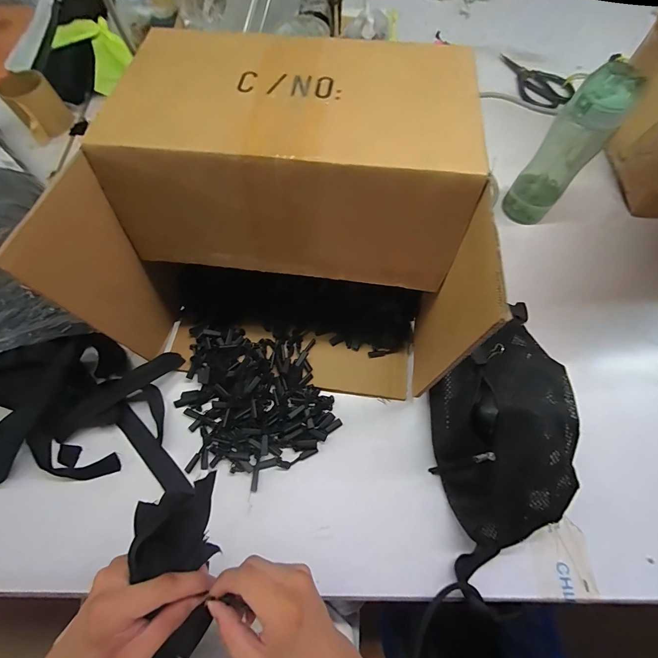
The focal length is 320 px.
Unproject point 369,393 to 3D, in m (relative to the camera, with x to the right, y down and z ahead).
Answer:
(0.054, 0.086, 0.435)

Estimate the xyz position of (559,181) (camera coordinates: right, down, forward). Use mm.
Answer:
(368, -236, 523)

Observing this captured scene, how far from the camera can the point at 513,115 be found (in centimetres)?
56.1

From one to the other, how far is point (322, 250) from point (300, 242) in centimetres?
2.3

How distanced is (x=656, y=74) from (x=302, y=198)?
2.045 ft

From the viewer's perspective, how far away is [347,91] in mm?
289

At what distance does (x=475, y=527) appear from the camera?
1.154 feet

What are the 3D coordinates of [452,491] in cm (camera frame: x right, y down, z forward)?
(14.3, 18.9, 37.8)

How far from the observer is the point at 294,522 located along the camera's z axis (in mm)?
378

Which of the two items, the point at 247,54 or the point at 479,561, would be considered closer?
the point at 247,54

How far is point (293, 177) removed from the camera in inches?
10.57

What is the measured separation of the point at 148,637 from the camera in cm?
24.1

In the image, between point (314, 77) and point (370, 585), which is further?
point (370, 585)

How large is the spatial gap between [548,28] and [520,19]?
7.0 centimetres

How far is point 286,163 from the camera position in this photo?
258mm

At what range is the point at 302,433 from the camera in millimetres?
400

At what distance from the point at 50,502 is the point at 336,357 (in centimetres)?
40.2

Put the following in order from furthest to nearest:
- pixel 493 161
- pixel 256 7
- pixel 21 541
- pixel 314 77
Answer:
pixel 493 161, pixel 256 7, pixel 21 541, pixel 314 77

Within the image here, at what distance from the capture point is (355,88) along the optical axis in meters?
0.289

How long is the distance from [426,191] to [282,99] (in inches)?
6.00

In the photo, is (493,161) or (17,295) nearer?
(17,295)

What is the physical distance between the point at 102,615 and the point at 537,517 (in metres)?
0.390

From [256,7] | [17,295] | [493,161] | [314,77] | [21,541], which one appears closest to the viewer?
[314,77]
